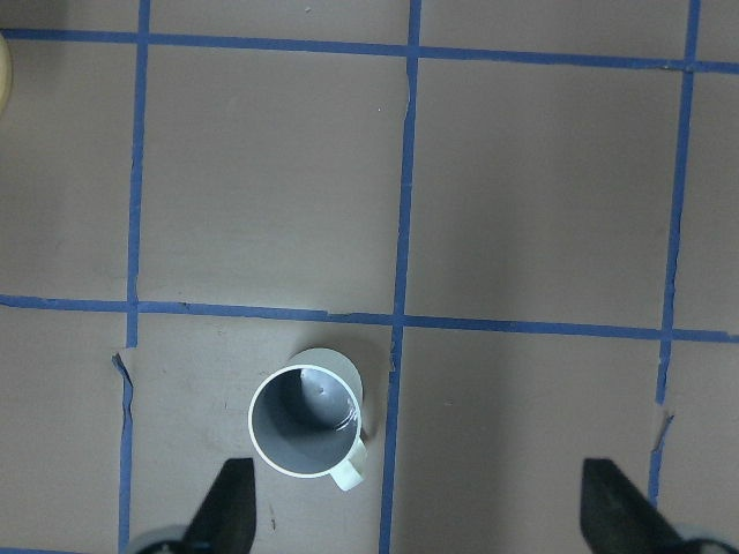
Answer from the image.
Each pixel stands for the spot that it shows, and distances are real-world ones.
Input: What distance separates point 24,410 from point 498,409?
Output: 43.3 cm
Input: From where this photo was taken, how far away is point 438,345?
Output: 48.3 cm
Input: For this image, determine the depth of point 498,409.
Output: 48.5 cm
